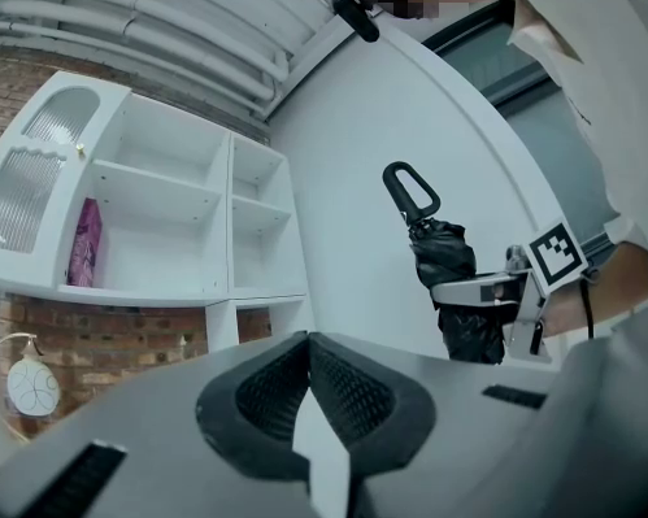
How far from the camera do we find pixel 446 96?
0.553 m

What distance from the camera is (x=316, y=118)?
1018 millimetres

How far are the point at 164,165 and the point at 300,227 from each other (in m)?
0.729

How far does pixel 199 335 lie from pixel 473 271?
0.865 metres

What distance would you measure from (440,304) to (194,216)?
0.770 metres

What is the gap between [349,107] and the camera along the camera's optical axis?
2.814 feet

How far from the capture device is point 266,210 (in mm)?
710

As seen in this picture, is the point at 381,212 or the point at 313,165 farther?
the point at 313,165

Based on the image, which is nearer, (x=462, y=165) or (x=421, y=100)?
(x=462, y=165)

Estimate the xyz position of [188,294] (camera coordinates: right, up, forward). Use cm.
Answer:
(-33.7, -9.7, 43.2)

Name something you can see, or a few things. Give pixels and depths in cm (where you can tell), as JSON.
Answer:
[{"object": "umbrella", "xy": [446, 268], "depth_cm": 24.0}, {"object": "pink book", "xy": [86, 243]}]

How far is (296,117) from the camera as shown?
3.746 ft

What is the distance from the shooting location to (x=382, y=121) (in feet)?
2.424

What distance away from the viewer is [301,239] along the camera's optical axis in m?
1.023

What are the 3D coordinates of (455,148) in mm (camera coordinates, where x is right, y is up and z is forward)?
(468, 369, 559)

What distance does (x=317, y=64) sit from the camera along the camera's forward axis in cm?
97.8

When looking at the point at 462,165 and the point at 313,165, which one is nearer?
the point at 462,165

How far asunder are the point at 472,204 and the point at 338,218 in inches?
21.00
